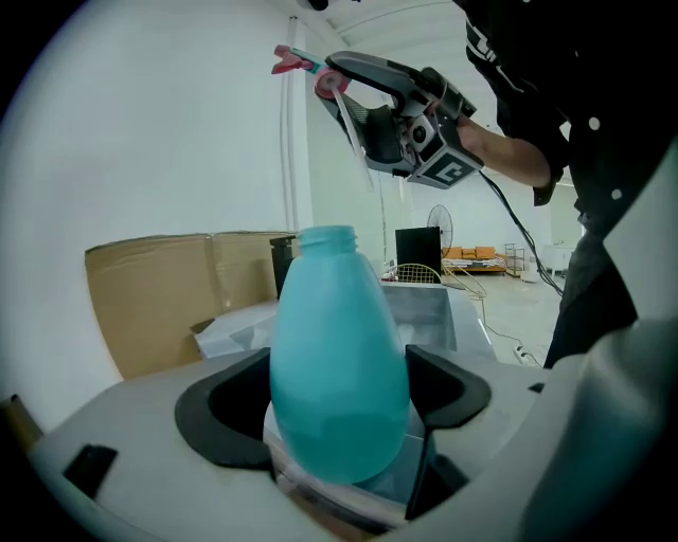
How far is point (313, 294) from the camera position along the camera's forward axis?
7.4 cm

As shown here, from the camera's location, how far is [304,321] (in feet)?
0.236

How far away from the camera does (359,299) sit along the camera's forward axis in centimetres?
7.4

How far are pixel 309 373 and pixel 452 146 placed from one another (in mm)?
201

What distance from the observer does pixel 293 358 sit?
0.230 ft

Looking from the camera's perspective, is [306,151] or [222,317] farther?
[306,151]

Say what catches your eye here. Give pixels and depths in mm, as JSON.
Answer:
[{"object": "bottle", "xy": [339, 360], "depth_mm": 66}]

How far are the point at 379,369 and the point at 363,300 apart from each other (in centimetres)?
3.5

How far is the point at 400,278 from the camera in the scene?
1456 millimetres

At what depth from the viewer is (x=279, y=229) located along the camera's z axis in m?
0.545

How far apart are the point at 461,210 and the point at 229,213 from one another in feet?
17.087

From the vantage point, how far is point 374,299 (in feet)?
0.258

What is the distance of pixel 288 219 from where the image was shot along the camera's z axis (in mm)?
575

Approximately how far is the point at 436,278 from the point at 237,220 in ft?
4.635

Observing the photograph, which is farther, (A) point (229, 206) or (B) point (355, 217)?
(B) point (355, 217)

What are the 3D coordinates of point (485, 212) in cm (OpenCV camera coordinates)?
(401.2, -157.0, 339.0)

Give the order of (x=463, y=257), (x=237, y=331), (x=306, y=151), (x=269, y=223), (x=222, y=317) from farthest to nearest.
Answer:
(x=463, y=257) → (x=306, y=151) → (x=269, y=223) → (x=222, y=317) → (x=237, y=331)

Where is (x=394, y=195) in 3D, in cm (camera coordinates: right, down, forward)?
(108.1, -147.0, 293.9)
